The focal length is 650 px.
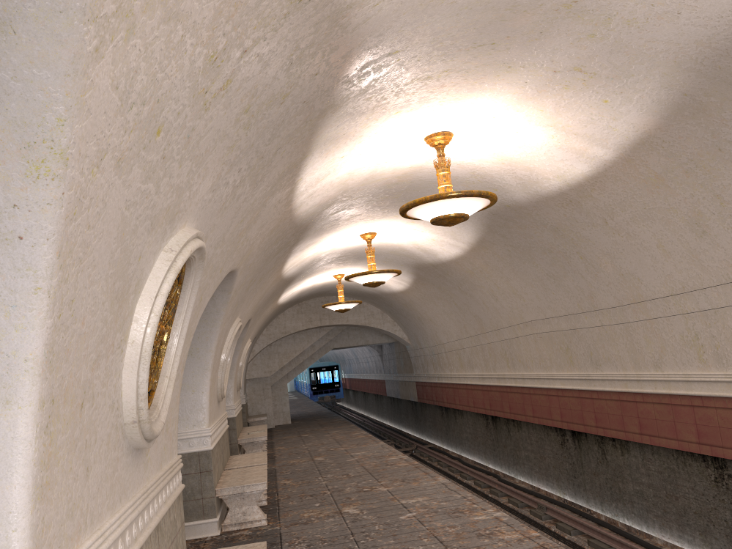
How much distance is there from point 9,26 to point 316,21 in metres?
1.94

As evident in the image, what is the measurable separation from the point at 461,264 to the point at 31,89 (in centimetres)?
1104

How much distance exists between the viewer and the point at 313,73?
383cm

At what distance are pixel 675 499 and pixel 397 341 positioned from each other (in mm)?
16103

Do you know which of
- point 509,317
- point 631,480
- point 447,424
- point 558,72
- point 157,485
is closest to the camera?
point 157,485

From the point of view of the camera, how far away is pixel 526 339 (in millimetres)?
11994

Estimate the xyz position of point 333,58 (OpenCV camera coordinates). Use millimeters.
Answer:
(-195, -1281, 3854)

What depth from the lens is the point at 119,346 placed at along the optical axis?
2875 mm

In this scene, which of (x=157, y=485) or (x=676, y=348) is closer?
(x=157, y=485)

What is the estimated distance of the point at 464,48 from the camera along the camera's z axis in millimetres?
4807

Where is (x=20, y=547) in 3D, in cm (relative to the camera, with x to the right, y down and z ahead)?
(-101, 79, 190)

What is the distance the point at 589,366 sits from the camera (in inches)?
389

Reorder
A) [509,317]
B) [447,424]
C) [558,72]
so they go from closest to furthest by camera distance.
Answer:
[558,72] → [509,317] → [447,424]

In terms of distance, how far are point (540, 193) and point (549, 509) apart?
5.35 meters

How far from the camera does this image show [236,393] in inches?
577

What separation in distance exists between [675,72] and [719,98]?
16.5 inches

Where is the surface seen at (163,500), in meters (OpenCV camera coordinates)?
(-1.31, 1.45, 4.19)

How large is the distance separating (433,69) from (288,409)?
61.9ft

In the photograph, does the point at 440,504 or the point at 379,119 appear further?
the point at 440,504

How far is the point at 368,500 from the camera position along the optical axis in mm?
8509

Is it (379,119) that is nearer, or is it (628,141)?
(379,119)

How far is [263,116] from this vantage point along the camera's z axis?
3713mm

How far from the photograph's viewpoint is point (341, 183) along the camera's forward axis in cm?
740
